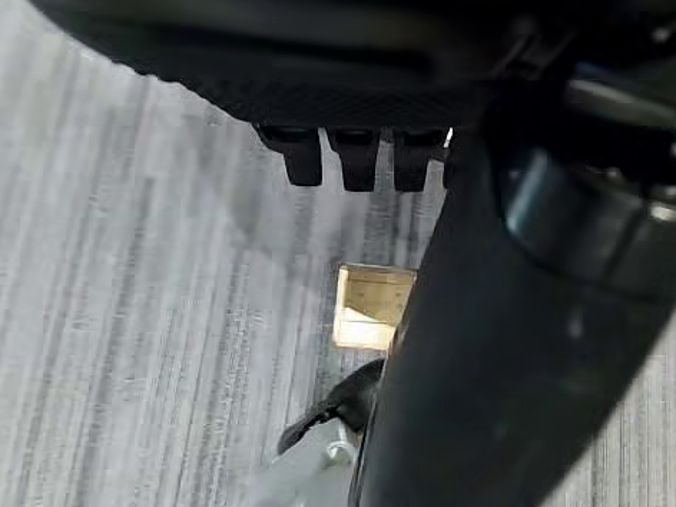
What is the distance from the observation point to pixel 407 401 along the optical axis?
0.063 meters

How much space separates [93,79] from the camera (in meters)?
0.690

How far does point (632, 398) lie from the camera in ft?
1.931

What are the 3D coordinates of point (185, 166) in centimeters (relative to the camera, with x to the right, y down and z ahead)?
(-21.6, -12.4, 66.0)

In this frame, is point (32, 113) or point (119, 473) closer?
point (119, 473)

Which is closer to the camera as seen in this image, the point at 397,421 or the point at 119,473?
the point at 397,421

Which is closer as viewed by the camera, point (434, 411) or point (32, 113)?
point (434, 411)

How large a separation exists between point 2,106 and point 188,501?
0.605m

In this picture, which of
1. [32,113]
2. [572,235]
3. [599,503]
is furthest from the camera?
[32,113]

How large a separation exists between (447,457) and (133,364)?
2.039ft

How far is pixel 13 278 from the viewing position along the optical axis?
0.632 metres

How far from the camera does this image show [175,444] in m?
0.586

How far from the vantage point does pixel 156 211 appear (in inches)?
25.48

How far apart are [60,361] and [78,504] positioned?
177mm

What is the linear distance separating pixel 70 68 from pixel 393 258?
0.549 meters

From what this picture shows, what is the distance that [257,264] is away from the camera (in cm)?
63.0

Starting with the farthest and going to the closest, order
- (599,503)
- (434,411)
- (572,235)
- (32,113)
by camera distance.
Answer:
(32,113), (599,503), (434,411), (572,235)

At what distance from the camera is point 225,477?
1.889 feet

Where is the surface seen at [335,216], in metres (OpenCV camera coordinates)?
(-0.001, -0.053, 0.641)

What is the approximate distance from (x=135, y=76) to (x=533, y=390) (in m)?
0.767

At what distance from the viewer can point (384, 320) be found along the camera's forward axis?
23.88 inches

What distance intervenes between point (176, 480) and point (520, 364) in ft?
2.079

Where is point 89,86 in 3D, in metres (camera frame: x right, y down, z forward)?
(-0.358, -0.243, 0.688)
